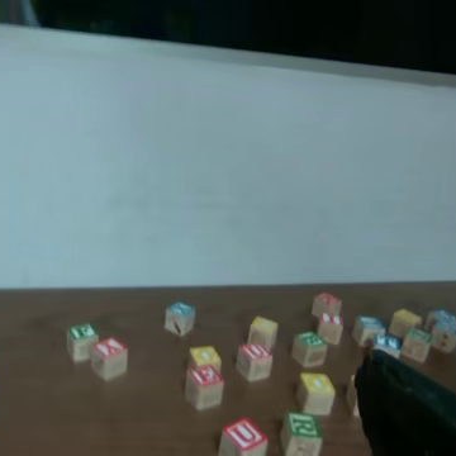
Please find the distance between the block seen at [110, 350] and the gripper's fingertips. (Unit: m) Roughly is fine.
0.39
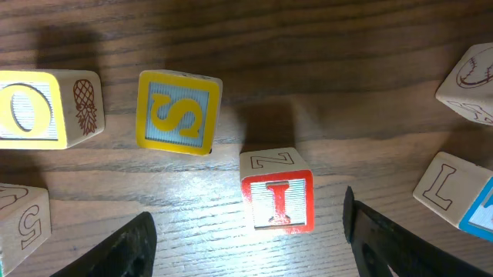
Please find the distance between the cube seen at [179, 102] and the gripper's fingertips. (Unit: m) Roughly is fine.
0.05
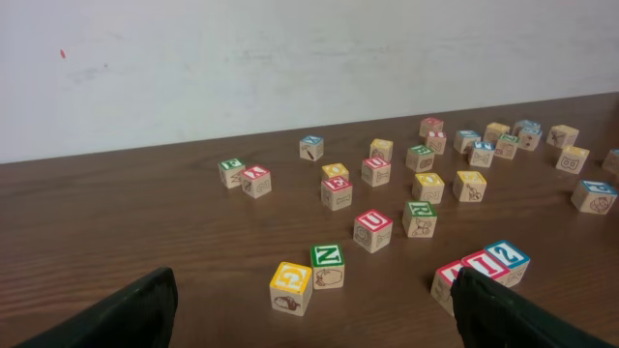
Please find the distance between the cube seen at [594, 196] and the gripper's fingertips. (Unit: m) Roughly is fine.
0.44
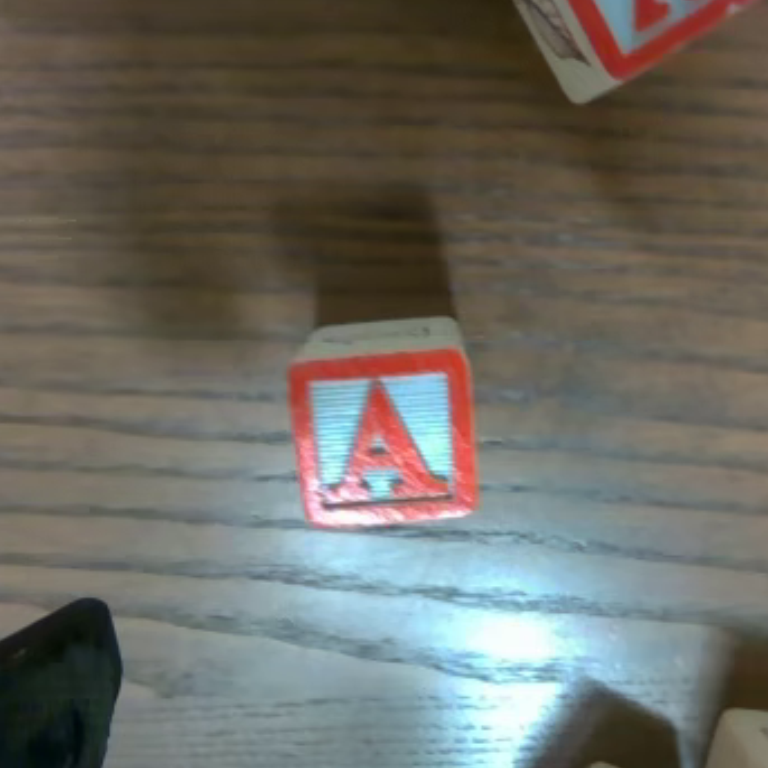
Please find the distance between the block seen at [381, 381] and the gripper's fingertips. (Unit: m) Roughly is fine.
0.04
